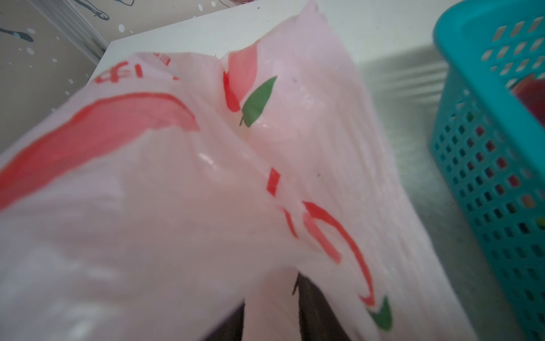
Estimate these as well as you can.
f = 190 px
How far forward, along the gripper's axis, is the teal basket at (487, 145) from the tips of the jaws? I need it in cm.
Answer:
4.7 centimetres
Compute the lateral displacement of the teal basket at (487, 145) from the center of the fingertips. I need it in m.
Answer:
right 0.133 metres
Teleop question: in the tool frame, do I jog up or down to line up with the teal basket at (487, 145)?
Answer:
up
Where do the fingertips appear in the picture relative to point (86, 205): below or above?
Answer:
below
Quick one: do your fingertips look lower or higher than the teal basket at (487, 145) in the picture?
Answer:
lower
